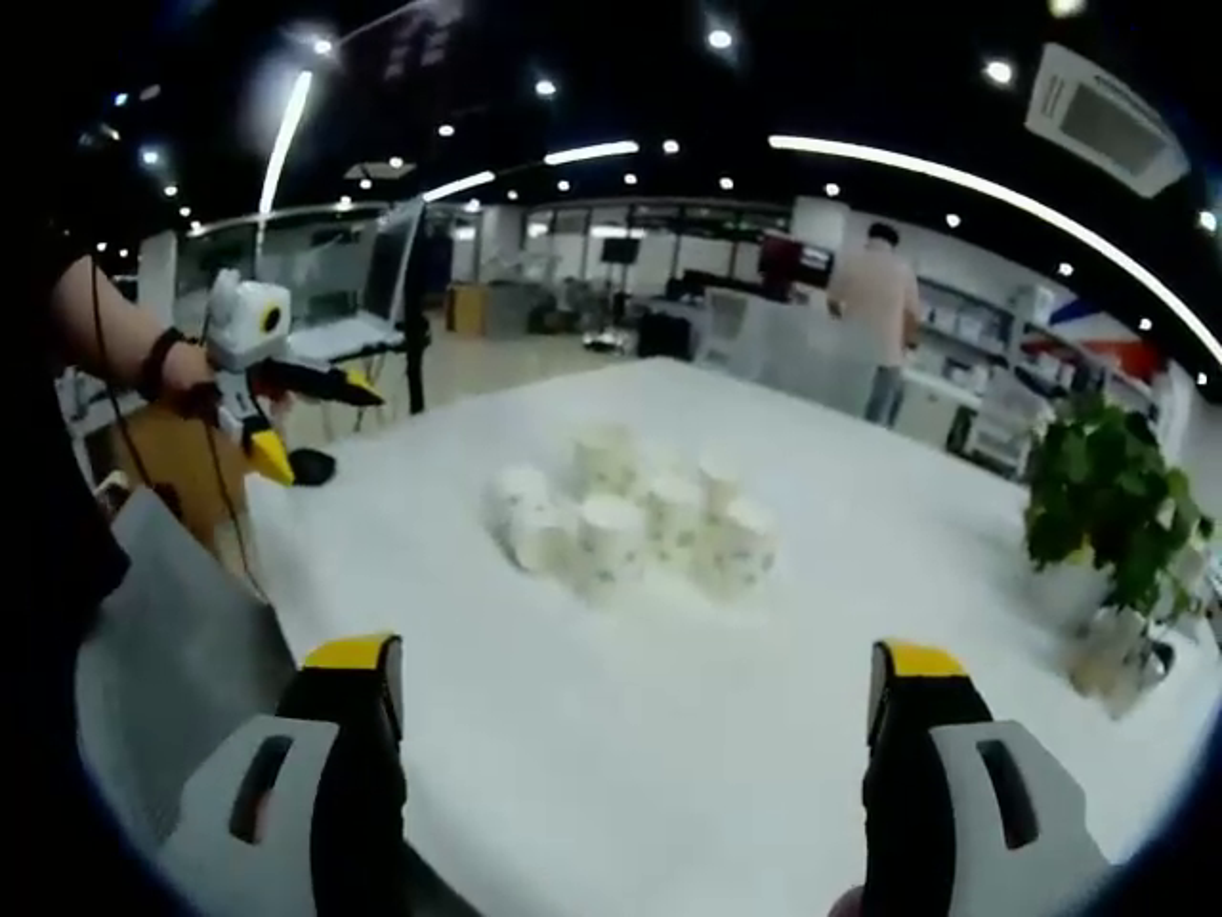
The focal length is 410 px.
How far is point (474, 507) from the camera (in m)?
0.443
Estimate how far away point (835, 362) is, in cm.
103.9
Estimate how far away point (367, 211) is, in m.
3.978
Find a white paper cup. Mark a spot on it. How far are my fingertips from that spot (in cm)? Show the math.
Where the fingertips would meet: at (665, 630), depth: about 12.8 cm
White paper cup: at (673, 497), depth: about 35.3 cm
Forward = object depth - fingertip depth = 35.3 - 12.8 = 22.5 cm
Right of the fingertips: about 2.5 cm
Down from the fingertips: about -2.7 cm
Total distance = sqrt(forward^2 + right^2 + down^2) = sqrt(22.5^2 + 2.5^2 + (-2.7)^2) = 22.8 cm
